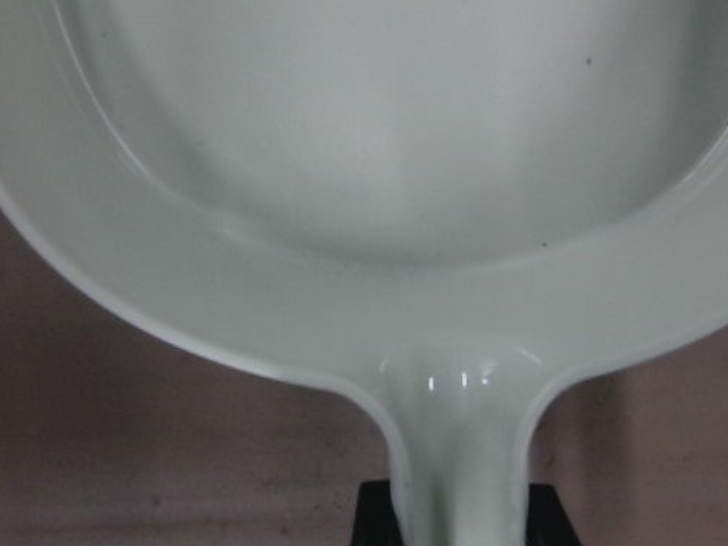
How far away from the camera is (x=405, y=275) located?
208 millimetres

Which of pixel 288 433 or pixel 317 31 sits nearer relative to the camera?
pixel 317 31

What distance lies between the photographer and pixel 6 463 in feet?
0.943

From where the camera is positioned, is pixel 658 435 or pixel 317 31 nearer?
pixel 317 31

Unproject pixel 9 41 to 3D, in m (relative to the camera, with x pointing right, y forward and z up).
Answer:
(-0.092, 0.183, 0.060)

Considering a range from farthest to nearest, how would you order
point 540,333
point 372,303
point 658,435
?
point 658,435 → point 372,303 → point 540,333

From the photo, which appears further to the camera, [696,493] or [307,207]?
[696,493]

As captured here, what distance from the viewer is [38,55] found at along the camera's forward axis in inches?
7.62

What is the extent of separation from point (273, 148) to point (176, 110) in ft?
0.102

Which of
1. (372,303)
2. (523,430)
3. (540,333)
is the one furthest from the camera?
(372,303)

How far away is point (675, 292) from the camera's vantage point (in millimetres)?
168

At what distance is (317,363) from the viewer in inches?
6.46

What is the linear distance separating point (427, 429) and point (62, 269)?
0.092 meters

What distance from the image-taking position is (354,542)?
0.130m

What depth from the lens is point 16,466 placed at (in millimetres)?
287

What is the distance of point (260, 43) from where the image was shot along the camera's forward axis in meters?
0.209

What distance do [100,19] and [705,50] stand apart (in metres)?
0.178

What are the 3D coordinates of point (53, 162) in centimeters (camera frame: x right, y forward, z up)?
(-8.0, 18.3, 2.9)

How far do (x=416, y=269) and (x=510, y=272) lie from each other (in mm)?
29

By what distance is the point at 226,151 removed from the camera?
0.701 feet

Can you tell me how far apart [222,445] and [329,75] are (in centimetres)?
15.6

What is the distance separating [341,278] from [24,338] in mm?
148

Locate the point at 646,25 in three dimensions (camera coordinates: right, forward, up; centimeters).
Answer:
(8.4, 20.0, 7.4)
